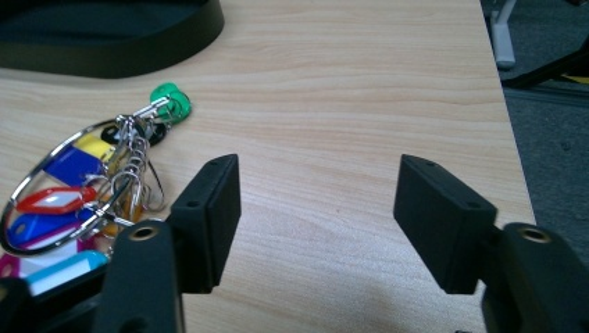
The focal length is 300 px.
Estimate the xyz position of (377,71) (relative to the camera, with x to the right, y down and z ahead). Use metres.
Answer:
(0.061, -0.069, 0.220)

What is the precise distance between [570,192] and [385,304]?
0.987 metres

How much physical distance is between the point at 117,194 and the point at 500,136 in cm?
20.2

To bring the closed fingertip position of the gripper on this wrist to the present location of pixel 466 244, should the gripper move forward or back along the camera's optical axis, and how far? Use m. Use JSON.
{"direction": "back", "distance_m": 0.041}

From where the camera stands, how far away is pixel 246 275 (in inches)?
5.21

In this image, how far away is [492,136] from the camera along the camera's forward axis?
0.554ft

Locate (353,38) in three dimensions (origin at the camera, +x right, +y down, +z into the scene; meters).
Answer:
(0.050, -0.108, 0.253)

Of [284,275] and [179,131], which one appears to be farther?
[179,131]

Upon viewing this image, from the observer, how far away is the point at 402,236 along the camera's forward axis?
13.7 cm

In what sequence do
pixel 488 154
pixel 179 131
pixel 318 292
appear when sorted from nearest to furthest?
pixel 318 292 < pixel 488 154 < pixel 179 131

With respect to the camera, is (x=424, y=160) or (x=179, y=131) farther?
(x=179, y=131)

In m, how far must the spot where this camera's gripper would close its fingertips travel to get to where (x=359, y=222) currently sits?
0.043

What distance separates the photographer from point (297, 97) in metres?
0.209

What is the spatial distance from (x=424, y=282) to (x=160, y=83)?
227 millimetres

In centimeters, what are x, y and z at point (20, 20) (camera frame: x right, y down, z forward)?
(-31.7, -17.0, 34.9)

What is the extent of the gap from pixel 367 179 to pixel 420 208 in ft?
0.233

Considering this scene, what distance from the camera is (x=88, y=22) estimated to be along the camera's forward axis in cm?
33.2

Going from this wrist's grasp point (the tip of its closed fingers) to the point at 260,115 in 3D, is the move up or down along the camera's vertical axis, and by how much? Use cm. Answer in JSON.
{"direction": "up", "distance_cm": 4.0}

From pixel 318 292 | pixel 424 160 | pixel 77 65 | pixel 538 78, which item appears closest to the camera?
pixel 424 160

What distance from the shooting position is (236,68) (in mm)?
241

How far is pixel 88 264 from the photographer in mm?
134

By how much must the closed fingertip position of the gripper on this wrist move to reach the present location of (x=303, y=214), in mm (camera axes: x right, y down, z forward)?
(-4, 17, 37)

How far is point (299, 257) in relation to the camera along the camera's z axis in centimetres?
13.5

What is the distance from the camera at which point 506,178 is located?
0.151m

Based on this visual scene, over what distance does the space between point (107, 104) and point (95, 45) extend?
47 mm

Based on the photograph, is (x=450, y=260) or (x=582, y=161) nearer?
(x=450, y=260)

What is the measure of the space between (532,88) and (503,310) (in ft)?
4.400
